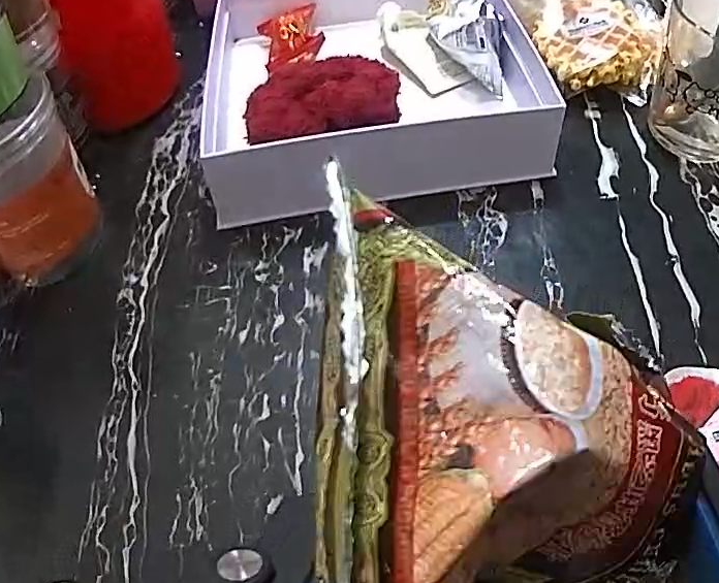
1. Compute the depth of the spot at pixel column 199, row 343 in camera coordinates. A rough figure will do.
0.35 m or so.
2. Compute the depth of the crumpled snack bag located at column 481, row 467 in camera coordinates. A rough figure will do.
0.07 m or so.
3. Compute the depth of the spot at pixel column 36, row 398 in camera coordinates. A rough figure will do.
0.34 m or so.
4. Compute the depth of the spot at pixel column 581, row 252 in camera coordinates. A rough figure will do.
0.36 m or so.
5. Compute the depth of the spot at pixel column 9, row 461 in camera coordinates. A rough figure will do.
0.31 m or so.
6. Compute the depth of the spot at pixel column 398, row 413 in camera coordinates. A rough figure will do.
0.08 m or so.
